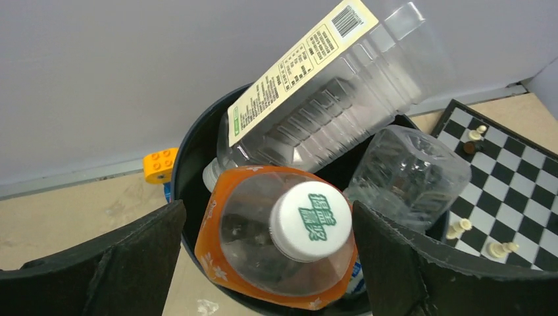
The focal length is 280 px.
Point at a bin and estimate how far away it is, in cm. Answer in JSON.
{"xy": [196, 151], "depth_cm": 25.4}
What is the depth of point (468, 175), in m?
0.195
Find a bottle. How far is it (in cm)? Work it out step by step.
Position in the image: (411, 177)
Edge pixels: (365, 154), (453, 201)
Apparent size = √((453 - 365)² + (201 - 154)²) = 100 px
Physical size ≈ 7.1 cm
Distance from the camera = focal length · physical size / apparent size = 280 · 7.1 / 100 = 19.9 cm
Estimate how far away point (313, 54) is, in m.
0.190
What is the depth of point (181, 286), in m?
0.427
